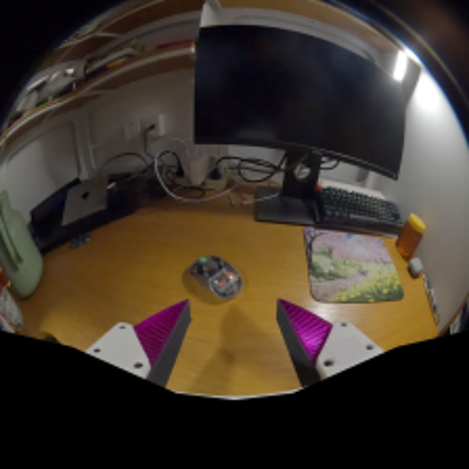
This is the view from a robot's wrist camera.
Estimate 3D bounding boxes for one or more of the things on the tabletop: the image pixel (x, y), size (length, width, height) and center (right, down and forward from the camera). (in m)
1. transparent computer mouse: [214, 273], [0.094, 0.055, 0.027], [-0.031, 0.073, 0.303] m

